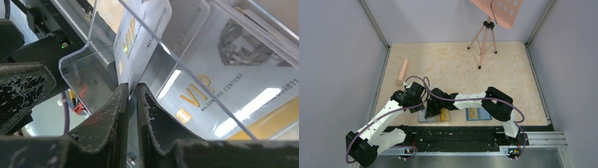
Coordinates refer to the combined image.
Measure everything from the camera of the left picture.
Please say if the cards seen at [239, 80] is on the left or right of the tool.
Right.
